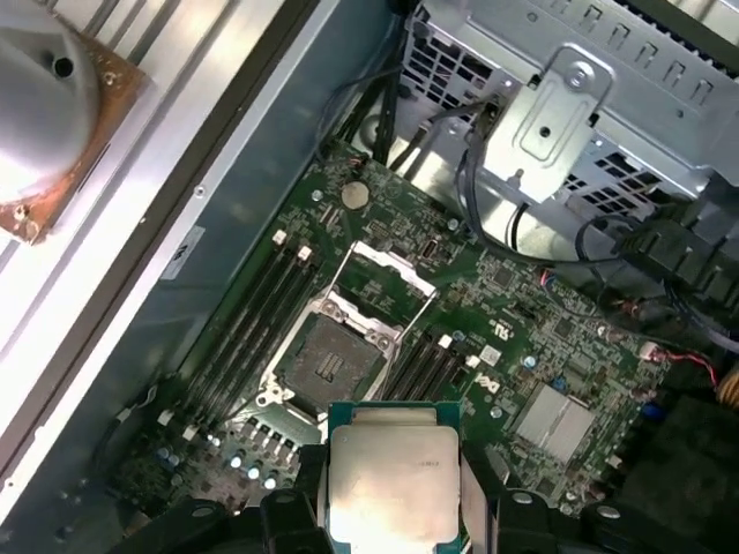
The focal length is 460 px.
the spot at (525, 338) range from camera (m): 0.335
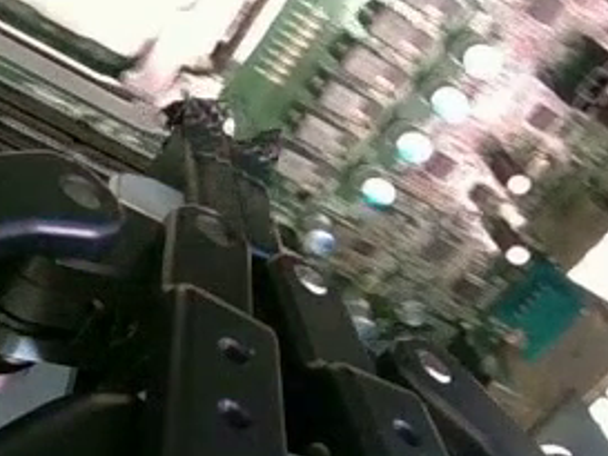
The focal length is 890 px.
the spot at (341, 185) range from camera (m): 0.242
